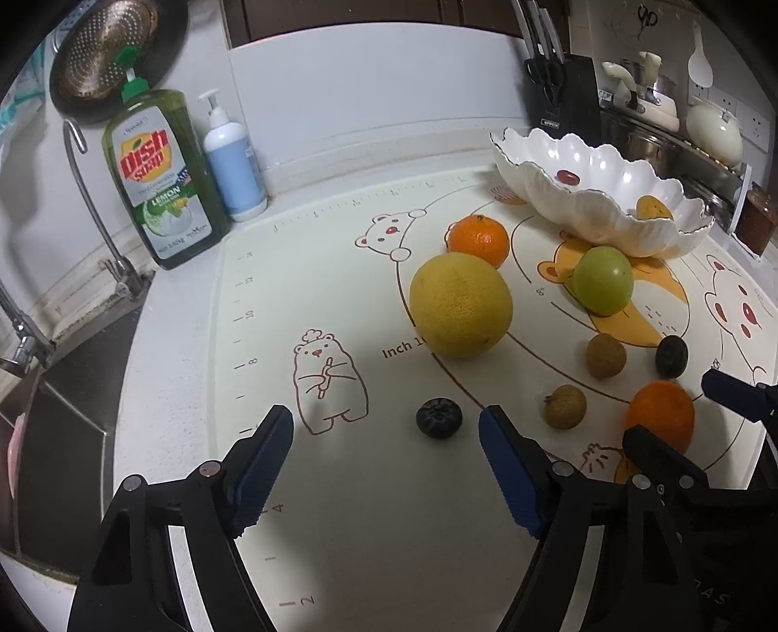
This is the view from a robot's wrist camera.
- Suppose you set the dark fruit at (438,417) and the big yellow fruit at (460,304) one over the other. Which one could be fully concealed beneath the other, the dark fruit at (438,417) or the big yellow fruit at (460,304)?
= the dark fruit
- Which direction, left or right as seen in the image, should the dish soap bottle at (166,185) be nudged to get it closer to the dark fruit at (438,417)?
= right
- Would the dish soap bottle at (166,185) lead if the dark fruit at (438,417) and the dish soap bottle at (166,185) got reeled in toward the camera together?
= no
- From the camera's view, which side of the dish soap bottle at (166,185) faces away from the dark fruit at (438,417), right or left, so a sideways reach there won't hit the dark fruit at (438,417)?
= left
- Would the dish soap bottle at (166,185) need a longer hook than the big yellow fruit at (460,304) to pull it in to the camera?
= yes
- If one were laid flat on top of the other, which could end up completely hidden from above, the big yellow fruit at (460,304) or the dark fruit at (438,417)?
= the dark fruit
